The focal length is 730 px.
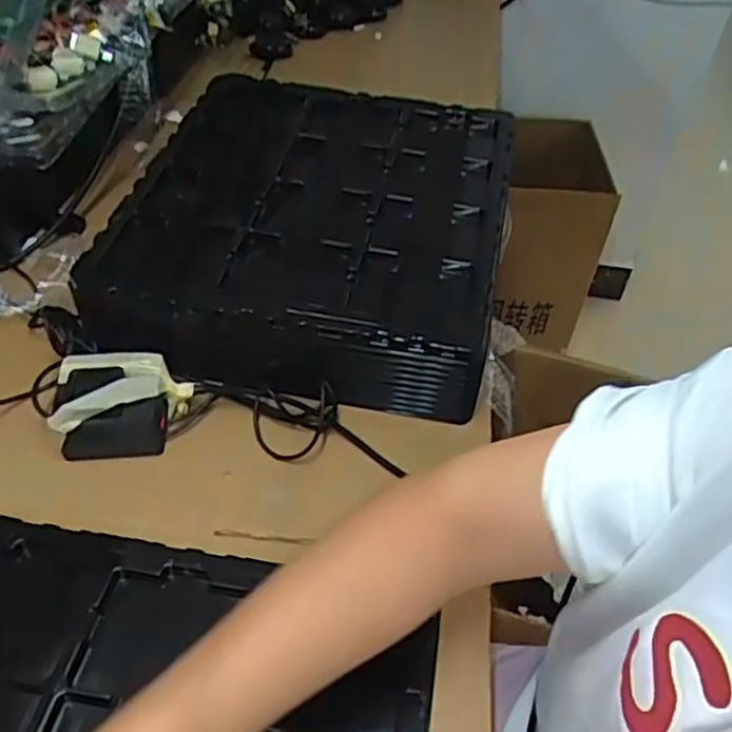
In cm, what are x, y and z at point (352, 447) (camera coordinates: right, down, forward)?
(-1.0, 6.4, 57.4)

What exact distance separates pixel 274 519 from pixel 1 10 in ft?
1.628

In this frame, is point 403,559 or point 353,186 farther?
point 353,186

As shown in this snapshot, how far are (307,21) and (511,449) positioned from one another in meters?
0.889

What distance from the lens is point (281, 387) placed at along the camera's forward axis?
0.608 m

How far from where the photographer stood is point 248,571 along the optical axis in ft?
1.640

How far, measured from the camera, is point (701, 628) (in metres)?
0.280

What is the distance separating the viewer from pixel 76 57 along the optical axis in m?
0.643

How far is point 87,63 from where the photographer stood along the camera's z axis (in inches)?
25.55

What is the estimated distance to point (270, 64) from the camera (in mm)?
1052

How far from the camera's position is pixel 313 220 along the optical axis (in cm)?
70.6

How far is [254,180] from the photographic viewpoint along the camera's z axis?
685 millimetres

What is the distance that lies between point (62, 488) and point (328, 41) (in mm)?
810

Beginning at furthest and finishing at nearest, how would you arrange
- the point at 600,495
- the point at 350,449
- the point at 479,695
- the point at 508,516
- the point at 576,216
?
1. the point at 576,216
2. the point at 350,449
3. the point at 479,695
4. the point at 508,516
5. the point at 600,495

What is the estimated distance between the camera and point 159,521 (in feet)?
1.721

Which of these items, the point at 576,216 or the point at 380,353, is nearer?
the point at 380,353

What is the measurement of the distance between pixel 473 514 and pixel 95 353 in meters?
0.341

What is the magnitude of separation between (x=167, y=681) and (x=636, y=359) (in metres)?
1.803

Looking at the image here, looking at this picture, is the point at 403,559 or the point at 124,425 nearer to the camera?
the point at 403,559

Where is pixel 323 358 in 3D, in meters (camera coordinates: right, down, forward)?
(-0.034, -0.006, 0.575)

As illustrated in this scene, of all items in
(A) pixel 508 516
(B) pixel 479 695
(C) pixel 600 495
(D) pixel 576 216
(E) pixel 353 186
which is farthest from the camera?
(D) pixel 576 216

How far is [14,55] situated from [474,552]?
0.550 meters

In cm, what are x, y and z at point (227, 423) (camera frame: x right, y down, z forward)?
(-11.2, 4.7, 59.4)
